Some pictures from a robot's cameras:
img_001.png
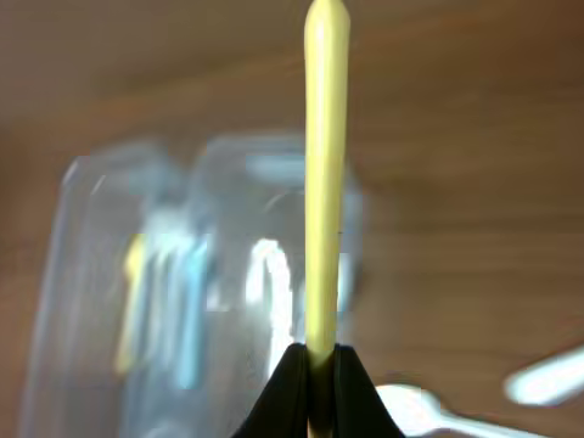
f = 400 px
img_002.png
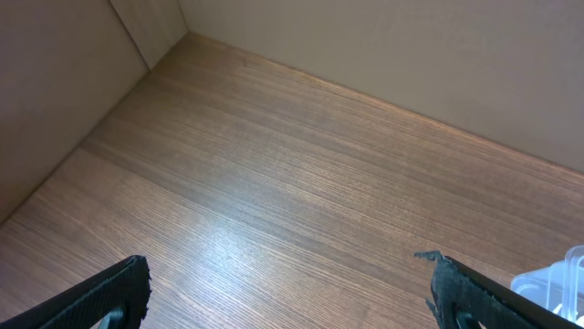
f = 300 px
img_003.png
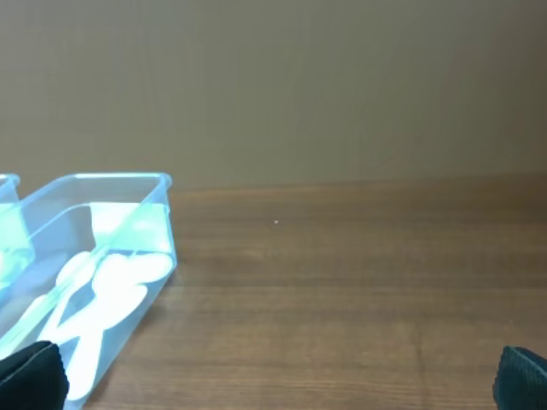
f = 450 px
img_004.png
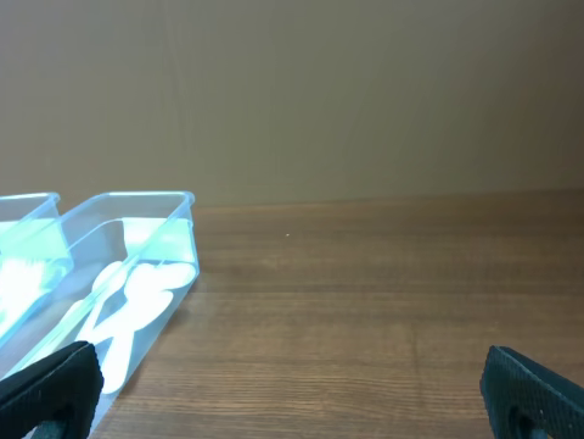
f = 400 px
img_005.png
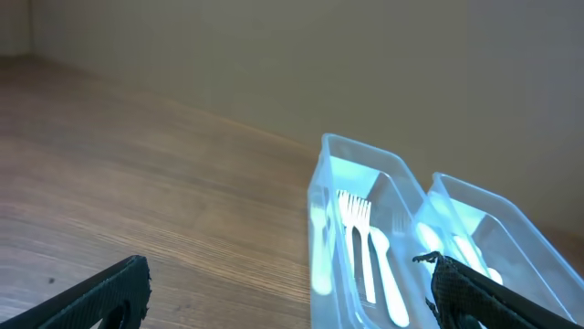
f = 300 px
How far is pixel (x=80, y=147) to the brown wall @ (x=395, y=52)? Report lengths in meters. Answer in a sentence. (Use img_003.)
As the crow flies, pixel (x=80, y=147) to the brown wall @ (x=395, y=52) is 0.45 m.

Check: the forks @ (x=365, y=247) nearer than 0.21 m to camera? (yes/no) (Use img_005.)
No

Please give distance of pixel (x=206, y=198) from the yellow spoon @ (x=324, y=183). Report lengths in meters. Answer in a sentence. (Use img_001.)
A string stretched from pixel (x=206, y=198) to the yellow spoon @ (x=324, y=183) would measure 0.41 m.

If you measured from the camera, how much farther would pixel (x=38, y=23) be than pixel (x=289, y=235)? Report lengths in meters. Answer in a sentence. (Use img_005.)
Pixel (x=38, y=23) is farther from the camera than pixel (x=289, y=235) by 0.20 m.

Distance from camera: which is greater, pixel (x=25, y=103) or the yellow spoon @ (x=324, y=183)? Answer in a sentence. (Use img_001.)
Checking pixel (x=25, y=103) against the yellow spoon @ (x=324, y=183), the farther from the camera turns out to be pixel (x=25, y=103).

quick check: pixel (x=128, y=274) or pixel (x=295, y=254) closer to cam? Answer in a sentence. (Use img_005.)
Comparing pixel (x=128, y=274) with pixel (x=295, y=254), the nearer to the camera is pixel (x=128, y=274).

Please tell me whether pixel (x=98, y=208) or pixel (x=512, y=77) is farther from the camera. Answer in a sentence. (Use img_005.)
Of pixel (x=98, y=208) and pixel (x=512, y=77), the one sitting further away is pixel (x=512, y=77).

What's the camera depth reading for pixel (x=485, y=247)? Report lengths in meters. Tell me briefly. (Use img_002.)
The distance between the lens and pixel (x=485, y=247) is 0.36 m.

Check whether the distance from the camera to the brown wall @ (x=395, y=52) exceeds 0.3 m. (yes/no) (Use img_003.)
Yes

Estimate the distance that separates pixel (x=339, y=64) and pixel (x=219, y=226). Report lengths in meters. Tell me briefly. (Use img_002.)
The estimated distance from pixel (x=219, y=226) to pixel (x=339, y=64) is 0.29 m.

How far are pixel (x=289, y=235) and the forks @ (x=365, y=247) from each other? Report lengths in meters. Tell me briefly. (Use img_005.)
Between pixel (x=289, y=235) and the forks @ (x=365, y=247), the distance is 0.11 m.

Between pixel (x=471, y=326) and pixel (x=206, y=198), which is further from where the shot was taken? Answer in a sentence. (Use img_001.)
Ranking pixel (x=206, y=198) and pixel (x=471, y=326) by depth, the farther comes out as pixel (x=206, y=198).

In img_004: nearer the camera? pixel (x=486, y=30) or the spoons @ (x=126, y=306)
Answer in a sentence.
In the comparison between pixel (x=486, y=30) and the spoons @ (x=126, y=306), the closer to the camera is the spoons @ (x=126, y=306).

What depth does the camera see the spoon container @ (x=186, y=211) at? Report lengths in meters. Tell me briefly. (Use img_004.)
The scene depth at the spoon container @ (x=186, y=211) is 0.43 m.

